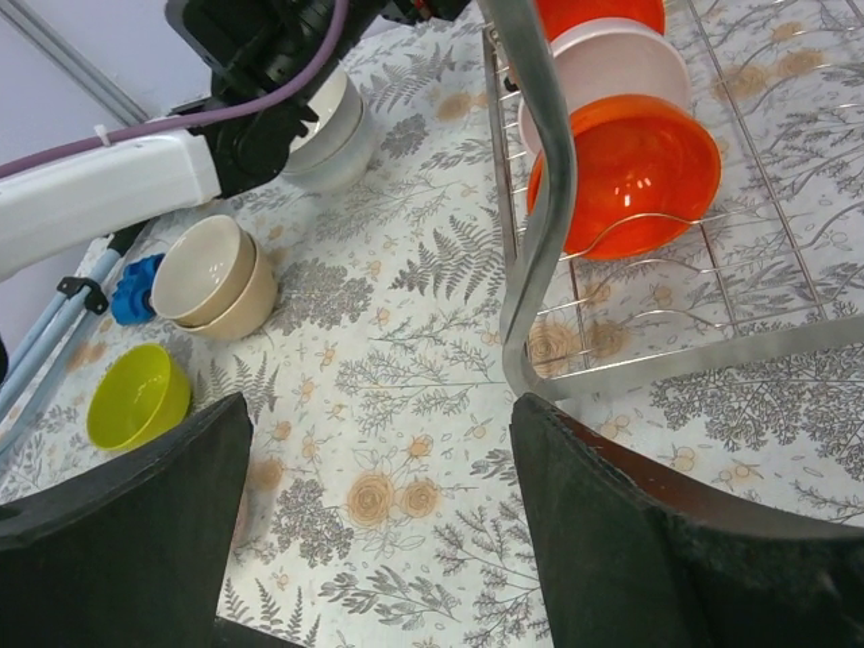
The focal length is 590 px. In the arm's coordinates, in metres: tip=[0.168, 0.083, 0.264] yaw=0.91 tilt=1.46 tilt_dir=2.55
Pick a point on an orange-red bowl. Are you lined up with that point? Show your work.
Orange-red bowl: pixel (648, 158)
Where the gripper would land if it went straight down: (603, 568)
Error right in the picture ≈ 0.088 m
Error up in the picture ≈ 0.217 m
Picture right, in the arm's axes = (cos(yaw), sin(yaw)) = (cos(0.91), sin(0.91)) = (0.614, 0.790)
Picture up, in the arm's axes = (-sin(yaw), cos(yaw)) = (-0.790, 0.614)
Move = error right × picture right + error up × picture up = 0.088 × (0.614, 0.790) + 0.217 × (-0.790, 0.614) = (-0.117, 0.203) m
Target = tip + move = (0.168, 0.083) + (-0.117, 0.203) = (0.051, 0.286) m
Length of the move = √((-0.117)² + 0.203²) = 0.234 m
Lined up (within 0.02 m)? 0.234 ≥ 0.02, so no
